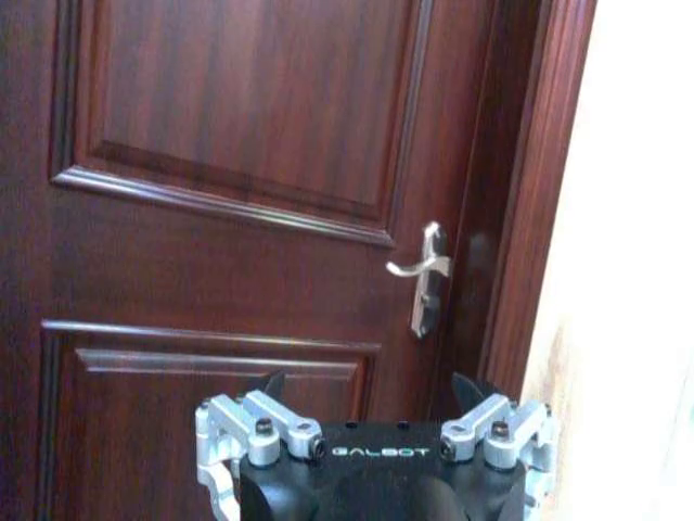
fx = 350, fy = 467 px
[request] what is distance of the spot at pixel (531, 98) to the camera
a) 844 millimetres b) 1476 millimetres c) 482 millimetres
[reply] c) 482 millimetres
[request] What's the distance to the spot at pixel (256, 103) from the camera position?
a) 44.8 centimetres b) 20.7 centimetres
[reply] a) 44.8 centimetres
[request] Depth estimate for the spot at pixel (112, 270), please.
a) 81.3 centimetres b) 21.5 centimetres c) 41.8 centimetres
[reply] c) 41.8 centimetres
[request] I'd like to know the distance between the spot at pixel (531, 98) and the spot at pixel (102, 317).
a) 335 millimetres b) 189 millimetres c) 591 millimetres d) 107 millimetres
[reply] c) 591 millimetres
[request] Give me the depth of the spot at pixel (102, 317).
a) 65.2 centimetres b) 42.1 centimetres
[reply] b) 42.1 centimetres
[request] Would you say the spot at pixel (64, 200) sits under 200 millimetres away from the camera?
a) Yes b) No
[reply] b) No
